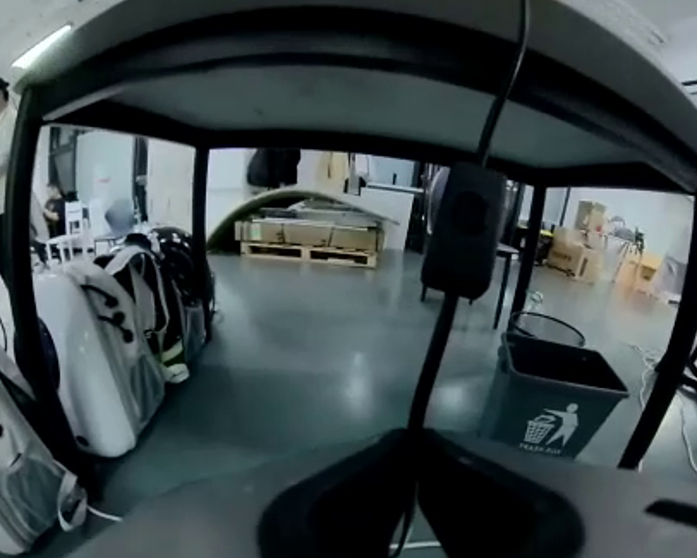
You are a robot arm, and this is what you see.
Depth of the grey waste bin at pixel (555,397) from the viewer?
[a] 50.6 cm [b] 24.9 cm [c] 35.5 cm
c

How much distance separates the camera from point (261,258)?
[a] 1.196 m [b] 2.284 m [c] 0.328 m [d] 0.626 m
b

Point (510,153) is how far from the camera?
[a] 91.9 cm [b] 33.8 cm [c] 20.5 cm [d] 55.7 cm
d

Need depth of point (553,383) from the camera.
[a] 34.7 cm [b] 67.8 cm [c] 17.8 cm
a

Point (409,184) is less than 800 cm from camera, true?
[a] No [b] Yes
b

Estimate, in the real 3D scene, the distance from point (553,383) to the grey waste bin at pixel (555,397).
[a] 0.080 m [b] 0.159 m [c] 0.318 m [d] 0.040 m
d

